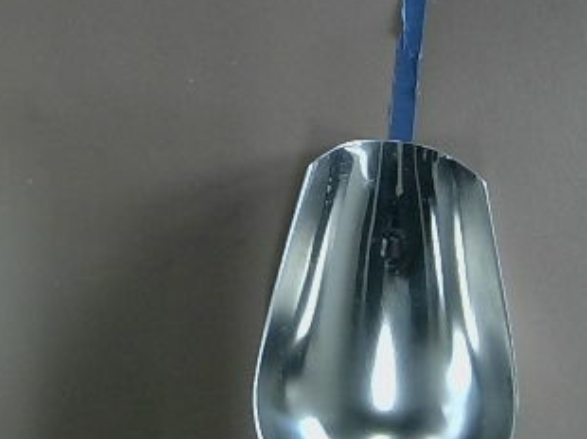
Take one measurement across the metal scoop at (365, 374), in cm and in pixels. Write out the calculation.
Real size ~ 9.7 cm
Opposite edges: (256, 374), (514, 374)
Apparent size = 514 - 256 = 258 px
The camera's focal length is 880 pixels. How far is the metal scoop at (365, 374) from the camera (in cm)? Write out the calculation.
Depth = focal length * real size / apparent size = 880 * 9.7 / 258 = 33.1 cm
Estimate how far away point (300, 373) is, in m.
0.34
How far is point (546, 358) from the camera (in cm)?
35.7
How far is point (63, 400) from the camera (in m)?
0.38
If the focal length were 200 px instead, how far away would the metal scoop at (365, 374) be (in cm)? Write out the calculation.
Depth = focal length * real size / apparent size = 200 * 9.7 / 258 = 7.5 cm
